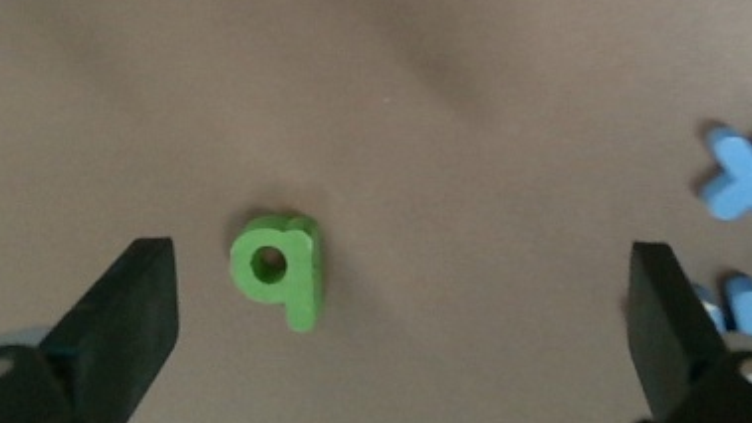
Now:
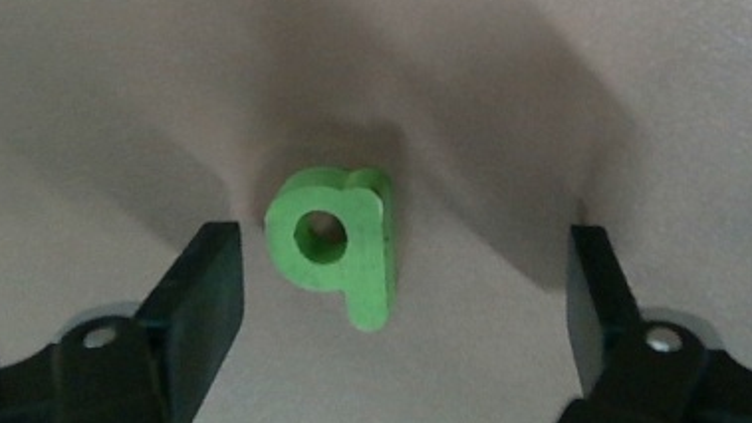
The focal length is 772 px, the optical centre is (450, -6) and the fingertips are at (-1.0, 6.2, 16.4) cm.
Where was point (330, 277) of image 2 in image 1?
[275, 293]
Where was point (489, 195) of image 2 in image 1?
[388, 236]
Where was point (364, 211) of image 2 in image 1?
[298, 246]
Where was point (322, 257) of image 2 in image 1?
[269, 278]
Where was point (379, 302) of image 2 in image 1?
[309, 311]
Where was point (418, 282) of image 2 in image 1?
[338, 297]
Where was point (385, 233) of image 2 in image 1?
[314, 261]
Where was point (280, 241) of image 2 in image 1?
[240, 267]
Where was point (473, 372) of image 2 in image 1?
[378, 365]
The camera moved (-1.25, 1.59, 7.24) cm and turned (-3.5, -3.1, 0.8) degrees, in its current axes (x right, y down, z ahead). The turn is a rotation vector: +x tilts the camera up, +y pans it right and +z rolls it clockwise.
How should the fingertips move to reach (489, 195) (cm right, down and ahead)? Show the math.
Match in image 1: (388, 236)
Lens distortion: small
Without the rotation = (388, 236) rotated by (3.5, 3.1, -0.8) degrees = (434, 185)
Disparity in x = 434 − 489 = -55 px
Pixels from centre = 434 − 450 = -16 px
Depth = (focal length × move right − pixels from centre × move ahead) / disparity = (772 × (-1.25) − (-16) × 7.24) / (-55) = (-965 − (-115.84)) / (-55) = -849.16 / (-55) = 15.4 cm
Right of the camera = (x − centre x) × depth / focal length = (489 − 450) × 15.4 / 772 = 0.8 cm
Down from the camera = (y − centre y) × depth / focal length = (195 − (-6)) × 15.4 / 772 = 4.0 cm
From the fingertips = (right, down, depth) − fingertips = (0.8, 4.0, 15.4) − (-1.0, 6.2, 16.4) = (1.8, -2.2, -1.0) cm
Between the fingers? no
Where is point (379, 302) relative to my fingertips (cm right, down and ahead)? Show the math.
Match in image 1: (309, 311)
Lens distortion: small
Without the rotation = (309, 311) rotated by (3.5, 3.1, -0.8) degrees = (358, 256)
Disparity in y = 256 − 302 = -46 px
Pixels from centre = 256 − (-6) = 262 px
Depth = (focal length × move down − pixels from centre × move ahead) / disparity = (772 × 1.59 − 262 × 7.24) / (-46) = (1227.48 − 1896.88) / (-46) = -669.4 / (-46) = 14.6 cm
Right of the camera = (x − centre x) × depth / focal length = (379 − 450) × 14.6 / 772 = -1.3 cm
Down from the camera = (y − centre y) × depth / focal length = (302 − (-6)) × 14.6 / 772 = 5.8 cm
From the fingertips = (right, down, depth) − fingertips = (-1.3, 5.8, 14.6) − (-1.0, 6.2, 16.4) = (-0.3, -0.4, -1.8) cm
Between the fingers? yes
